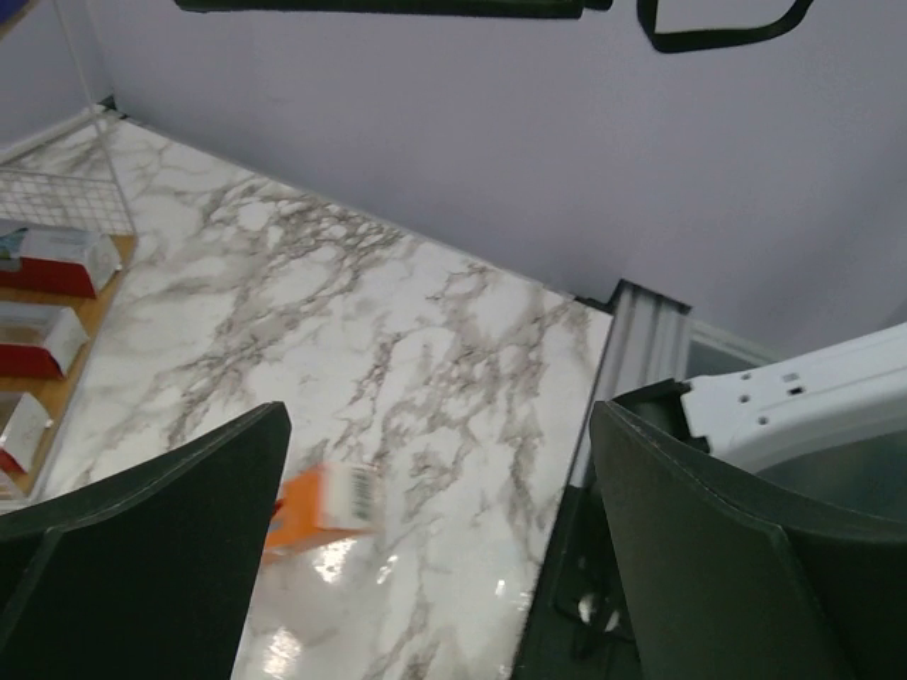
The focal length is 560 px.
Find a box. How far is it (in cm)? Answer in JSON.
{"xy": [64, 261], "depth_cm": 48.6}
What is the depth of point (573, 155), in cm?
59.8
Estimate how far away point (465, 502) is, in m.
0.469
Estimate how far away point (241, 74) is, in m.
0.679
